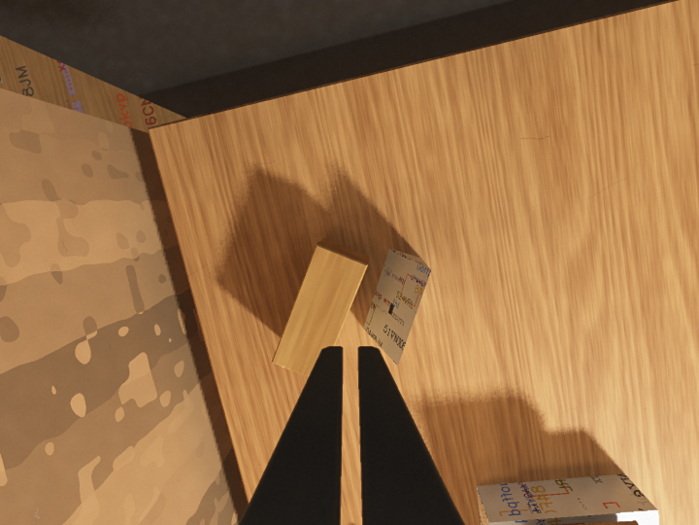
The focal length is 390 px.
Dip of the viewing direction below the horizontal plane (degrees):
80°
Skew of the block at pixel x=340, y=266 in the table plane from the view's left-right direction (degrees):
69°
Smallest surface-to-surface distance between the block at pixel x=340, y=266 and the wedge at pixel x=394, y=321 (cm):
1.1 cm
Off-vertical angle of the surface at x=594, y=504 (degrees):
0°
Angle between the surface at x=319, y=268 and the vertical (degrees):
90°
